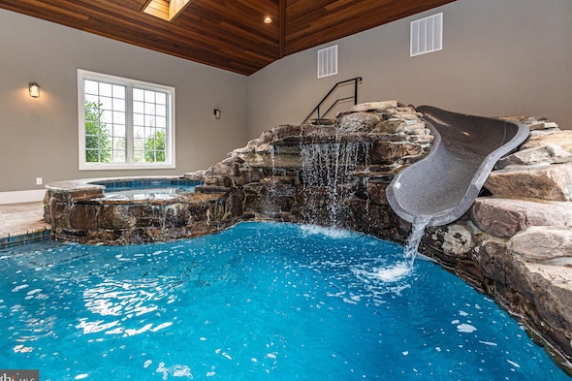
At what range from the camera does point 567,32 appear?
3733 millimetres

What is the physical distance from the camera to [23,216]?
3486mm

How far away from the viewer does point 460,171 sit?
9.39 feet

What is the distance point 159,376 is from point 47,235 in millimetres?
2684

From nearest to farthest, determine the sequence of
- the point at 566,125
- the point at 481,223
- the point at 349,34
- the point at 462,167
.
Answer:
the point at 481,223
the point at 462,167
the point at 566,125
the point at 349,34

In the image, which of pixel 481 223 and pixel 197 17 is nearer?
pixel 481 223

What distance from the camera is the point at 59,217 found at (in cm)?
291

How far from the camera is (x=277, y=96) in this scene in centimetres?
731

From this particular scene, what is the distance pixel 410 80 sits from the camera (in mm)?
5137

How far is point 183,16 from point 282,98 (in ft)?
9.42

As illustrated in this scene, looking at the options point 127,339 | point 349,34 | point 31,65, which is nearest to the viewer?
point 127,339

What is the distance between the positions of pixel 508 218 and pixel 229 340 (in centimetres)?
176

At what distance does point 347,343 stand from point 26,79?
6068 millimetres

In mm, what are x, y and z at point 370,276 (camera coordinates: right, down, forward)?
(616, 627, 2128)

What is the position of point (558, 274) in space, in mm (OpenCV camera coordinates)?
(1222, 377, 1321)

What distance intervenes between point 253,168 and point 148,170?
333cm

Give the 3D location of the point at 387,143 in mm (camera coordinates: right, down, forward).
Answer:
(1140, -526, 3268)

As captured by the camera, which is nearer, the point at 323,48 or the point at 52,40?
the point at 52,40

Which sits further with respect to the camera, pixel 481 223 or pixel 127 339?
pixel 481 223

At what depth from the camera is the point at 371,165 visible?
3351 millimetres

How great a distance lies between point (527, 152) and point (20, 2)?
21.8 feet

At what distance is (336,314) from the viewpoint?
1.63m

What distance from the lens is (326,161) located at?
3790mm
